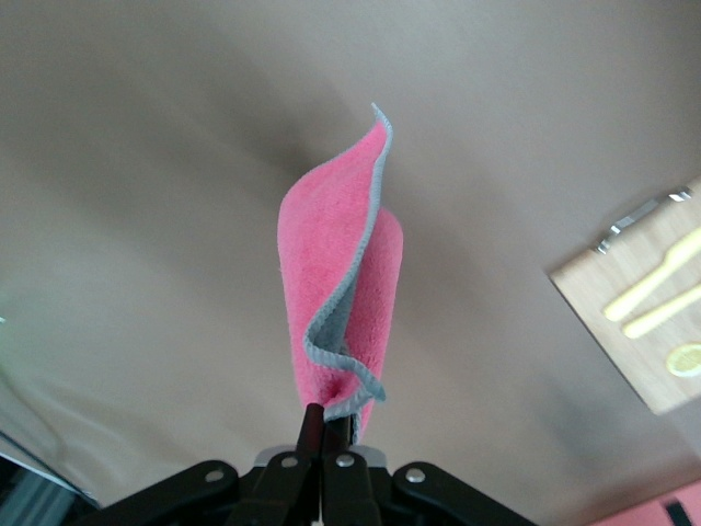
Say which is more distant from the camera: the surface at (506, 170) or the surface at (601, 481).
surface at (601, 481)
